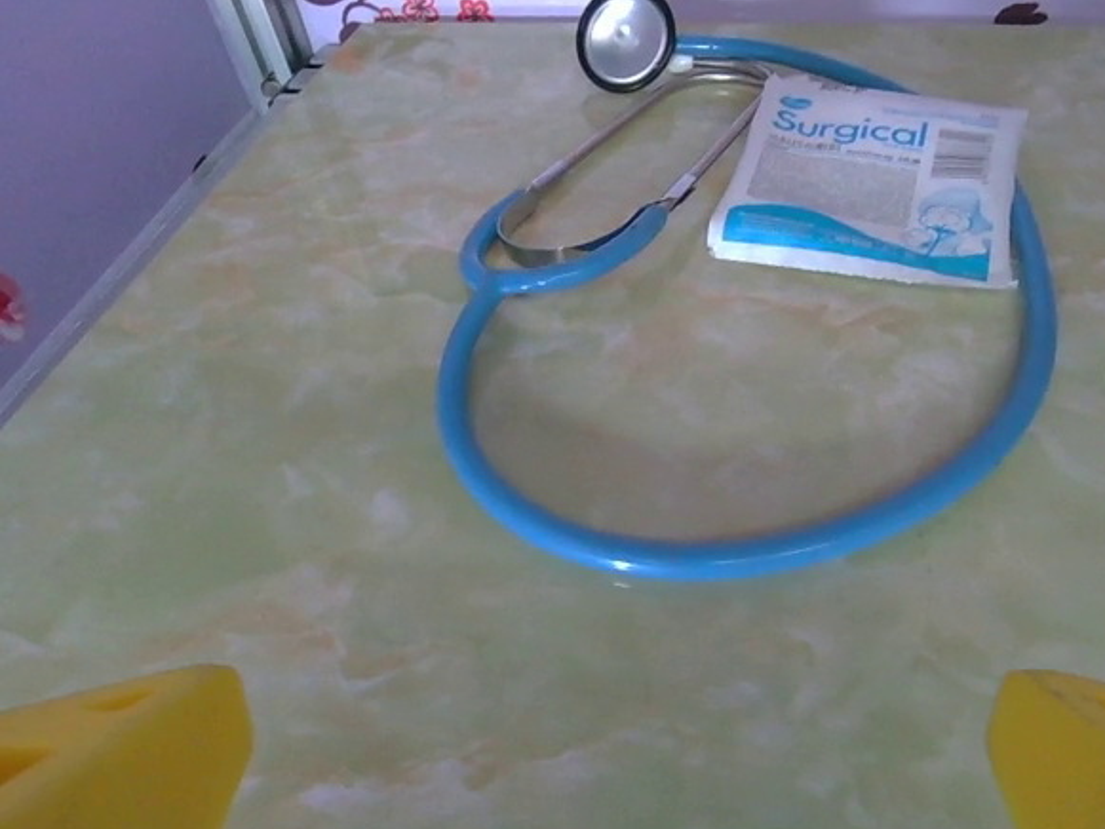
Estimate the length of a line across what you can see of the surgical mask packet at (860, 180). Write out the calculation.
True size ≈ 9.4 cm
Endpoints: (737, 165), (1011, 200)
Size in pixels = √((1011 − 737)² + (200 − 165)²) = 276 px
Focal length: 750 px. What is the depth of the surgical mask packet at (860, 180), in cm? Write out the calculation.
Distance from the camera = focal length × true size ÷ size in pixels = 750 × 9.4 ÷ 276 = 25.5 cm
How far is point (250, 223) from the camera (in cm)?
29.2
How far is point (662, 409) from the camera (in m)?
0.216
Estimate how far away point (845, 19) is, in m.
0.386
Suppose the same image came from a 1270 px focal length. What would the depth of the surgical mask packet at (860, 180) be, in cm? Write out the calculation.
Distance from the camera = focal length × true size ÷ size in pixels = 1270 × 9.4 ÷ 276 = 43.3 cm
